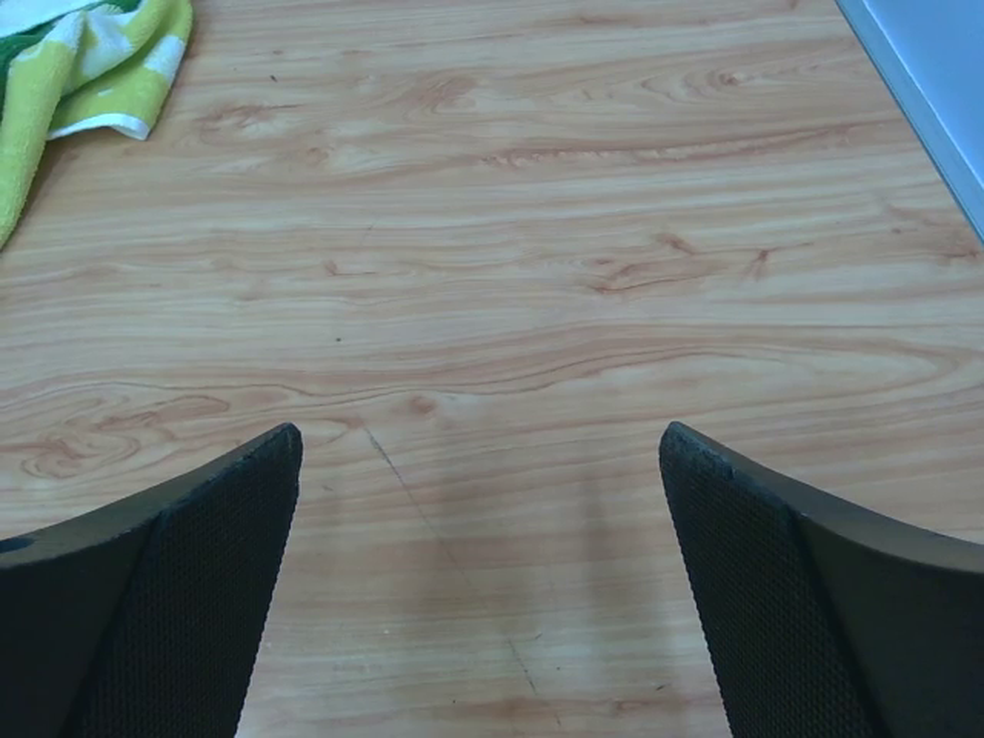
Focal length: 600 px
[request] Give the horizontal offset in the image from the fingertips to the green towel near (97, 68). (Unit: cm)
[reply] left 20.7 centimeters
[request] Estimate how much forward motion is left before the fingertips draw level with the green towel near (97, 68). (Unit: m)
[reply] 0.245 meters
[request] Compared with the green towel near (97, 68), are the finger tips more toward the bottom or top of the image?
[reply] bottom
